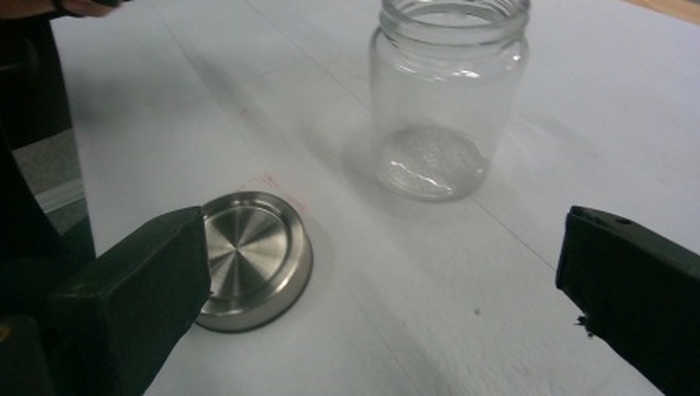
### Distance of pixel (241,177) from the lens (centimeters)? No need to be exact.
24 cm

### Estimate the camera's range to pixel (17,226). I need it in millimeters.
360 mm

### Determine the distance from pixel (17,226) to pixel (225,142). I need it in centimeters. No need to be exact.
28 cm

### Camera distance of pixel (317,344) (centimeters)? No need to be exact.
17 cm

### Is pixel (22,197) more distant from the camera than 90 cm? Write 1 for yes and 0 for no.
0

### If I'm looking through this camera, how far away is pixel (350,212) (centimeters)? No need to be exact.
21 cm

